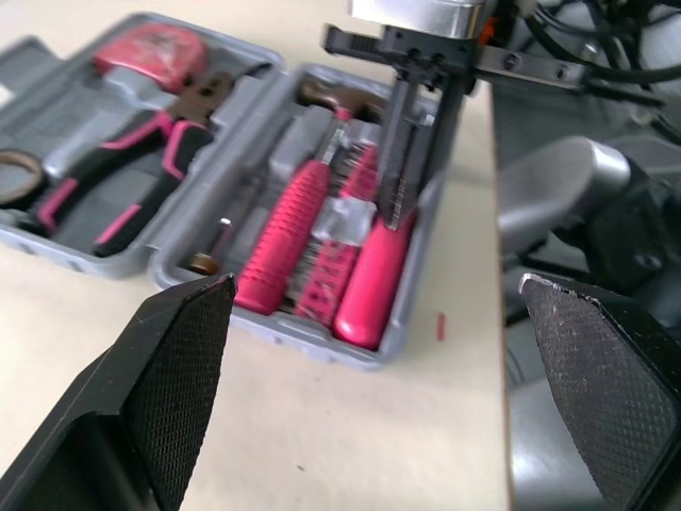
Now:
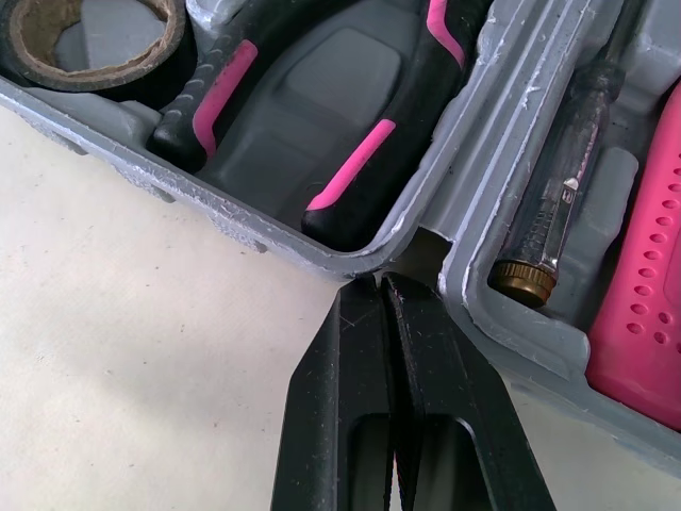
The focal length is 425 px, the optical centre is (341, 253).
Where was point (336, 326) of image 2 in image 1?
on the gripper
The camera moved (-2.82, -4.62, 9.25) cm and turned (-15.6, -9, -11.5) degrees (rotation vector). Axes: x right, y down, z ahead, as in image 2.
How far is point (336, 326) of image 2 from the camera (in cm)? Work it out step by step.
Match in image 1: it moves with the camera, so can't triangulate
Estimated depth ≈ 7.2 cm
